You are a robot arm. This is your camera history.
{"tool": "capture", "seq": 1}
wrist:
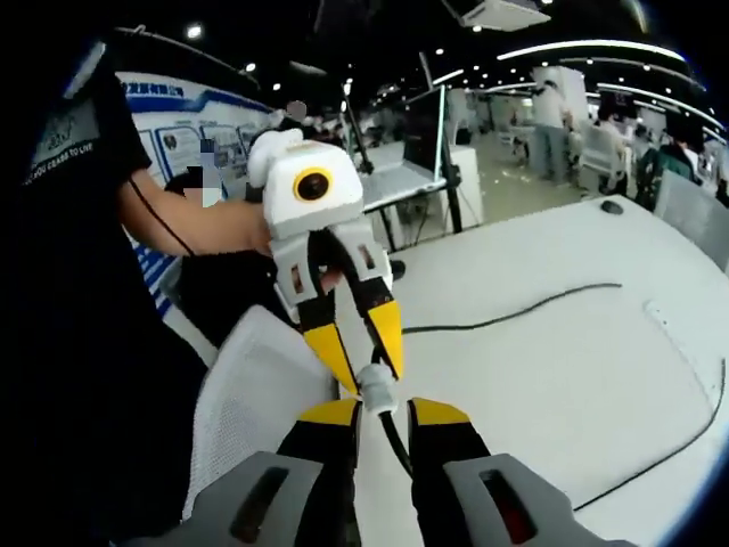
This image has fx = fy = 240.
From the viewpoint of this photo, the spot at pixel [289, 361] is 33 cm away.
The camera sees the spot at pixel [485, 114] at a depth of 362 cm.
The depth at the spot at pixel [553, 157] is 217 cm.
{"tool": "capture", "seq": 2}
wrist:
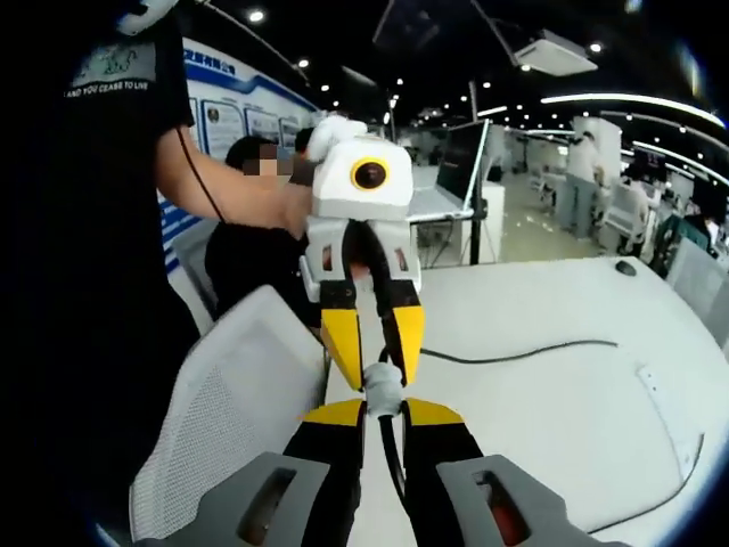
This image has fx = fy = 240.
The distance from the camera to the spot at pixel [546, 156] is 328 cm.
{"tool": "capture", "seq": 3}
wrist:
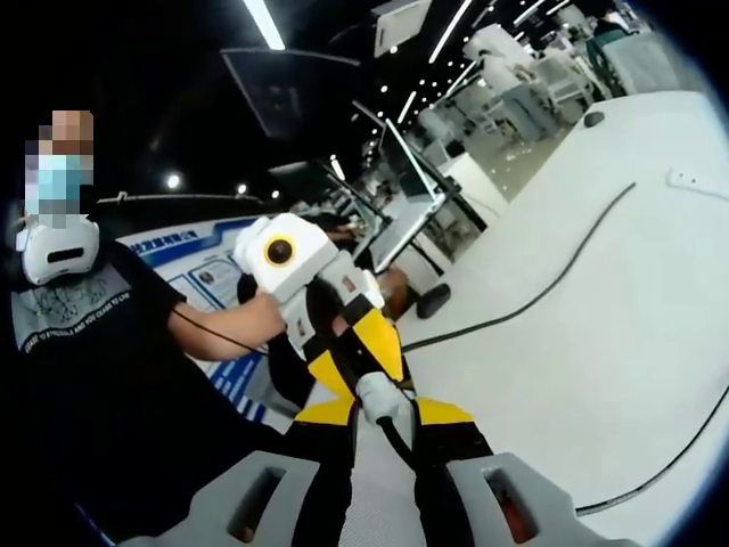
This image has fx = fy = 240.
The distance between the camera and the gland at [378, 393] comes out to 11 cm.
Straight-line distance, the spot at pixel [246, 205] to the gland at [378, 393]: 396 cm.
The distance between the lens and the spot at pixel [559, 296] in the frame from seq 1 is 35 cm.
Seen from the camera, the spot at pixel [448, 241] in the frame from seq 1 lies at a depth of 59 cm.
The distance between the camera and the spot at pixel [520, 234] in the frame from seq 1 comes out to 54 cm.
